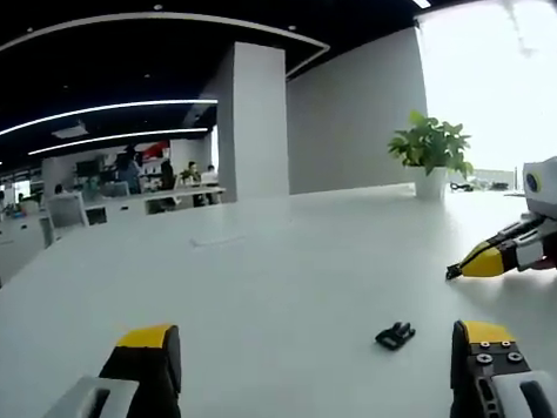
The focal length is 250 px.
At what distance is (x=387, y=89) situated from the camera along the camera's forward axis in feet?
7.935

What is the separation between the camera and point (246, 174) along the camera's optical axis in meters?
3.025

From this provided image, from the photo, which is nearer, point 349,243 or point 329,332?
point 329,332

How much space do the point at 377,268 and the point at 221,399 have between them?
0.235 m

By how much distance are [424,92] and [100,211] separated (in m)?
3.383

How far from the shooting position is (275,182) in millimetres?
3251

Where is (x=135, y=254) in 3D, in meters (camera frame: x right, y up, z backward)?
(-0.253, -0.077, -0.381)

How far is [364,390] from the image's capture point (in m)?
0.109

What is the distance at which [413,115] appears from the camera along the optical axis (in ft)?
3.073

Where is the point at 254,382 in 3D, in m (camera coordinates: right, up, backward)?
(-0.018, -0.106, -0.126)

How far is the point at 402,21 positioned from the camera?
2.024 metres

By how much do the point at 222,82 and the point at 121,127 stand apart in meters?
3.115

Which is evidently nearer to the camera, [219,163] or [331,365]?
[331,365]

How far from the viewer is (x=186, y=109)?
186.97 inches

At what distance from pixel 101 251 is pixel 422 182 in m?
1.049

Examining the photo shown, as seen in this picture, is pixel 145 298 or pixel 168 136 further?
pixel 168 136

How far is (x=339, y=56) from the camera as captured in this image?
292.7cm

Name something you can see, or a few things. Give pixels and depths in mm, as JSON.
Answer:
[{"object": "potted plant", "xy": [431, 150], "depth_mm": 812}, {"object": "white table", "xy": [274, 269], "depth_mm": 308}]
